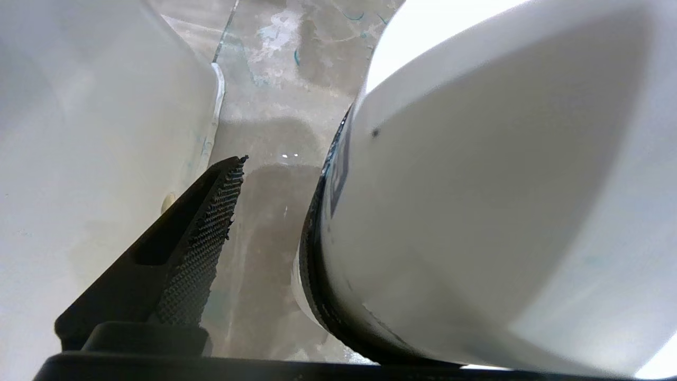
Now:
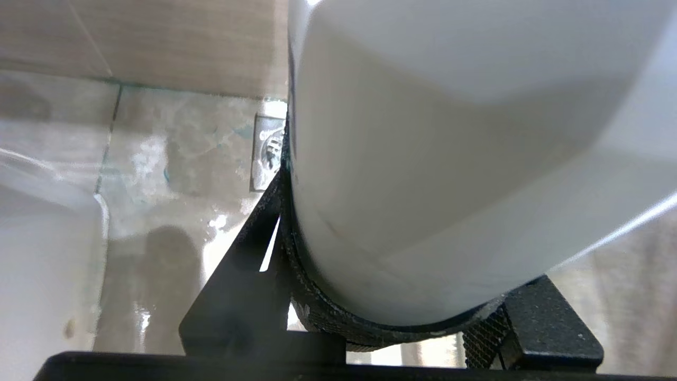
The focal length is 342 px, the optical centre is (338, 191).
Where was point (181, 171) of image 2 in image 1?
[314, 56]
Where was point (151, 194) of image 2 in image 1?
[276, 77]
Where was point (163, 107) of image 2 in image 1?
out of view
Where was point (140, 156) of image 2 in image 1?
[269, 30]
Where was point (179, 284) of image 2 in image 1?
[295, 192]
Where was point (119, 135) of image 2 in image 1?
[248, 2]
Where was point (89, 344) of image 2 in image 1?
hidden
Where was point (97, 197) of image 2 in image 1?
[215, 66]
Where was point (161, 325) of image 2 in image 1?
[267, 237]
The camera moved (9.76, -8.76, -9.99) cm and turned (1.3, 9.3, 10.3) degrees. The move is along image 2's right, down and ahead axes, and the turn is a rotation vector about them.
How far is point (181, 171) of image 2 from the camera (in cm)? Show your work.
In image 1: (314, 56)
Lens distortion: small
With the camera's turn undone = (314, 56) rotated by (-1.3, -9.3, -10.3) degrees = (234, 73)
Shift in y = 73 - 171 = -98 px
Pixels from centre = 73 - 191 = -118 px
Depth = (focal length · move down - pixels from centre · move ahead) / shift = (342 · (-8.76) - (-118) · (-9.99)) / (-98) = (-2995.92 - 1178.82) / (-98) = -4174.74 / (-98) = 42.6 cm
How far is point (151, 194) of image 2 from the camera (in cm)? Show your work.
In image 1: (276, 77)
Lens distortion: small
With the camera's turn undone = (276, 77) rotated by (-1.3, -9.3, -10.3) degrees = (197, 99)
Shift in y = 99 - 194 = -95 px
Pixels from centre = 99 - 191 = -92 px
Depth = (focal length · move down - pixels from centre · move ahead) / shift = (342 · (-8.76) - (-92) · (-9.99)) / (-95) = (-2995.92 - 919.08) / (-95) = -3915 / (-95) = 41.2 cm
